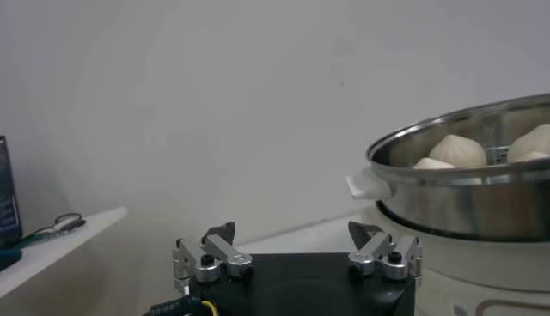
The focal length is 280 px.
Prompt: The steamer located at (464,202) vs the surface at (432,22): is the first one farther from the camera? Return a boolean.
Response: false

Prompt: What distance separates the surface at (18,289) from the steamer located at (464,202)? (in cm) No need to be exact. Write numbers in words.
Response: one hundred eleven centimetres

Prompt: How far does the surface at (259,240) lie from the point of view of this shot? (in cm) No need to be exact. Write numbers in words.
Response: seventy-four centimetres

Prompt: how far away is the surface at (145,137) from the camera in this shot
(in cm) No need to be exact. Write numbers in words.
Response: seventy centimetres

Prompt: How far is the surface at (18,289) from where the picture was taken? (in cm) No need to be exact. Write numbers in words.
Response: eighty centimetres

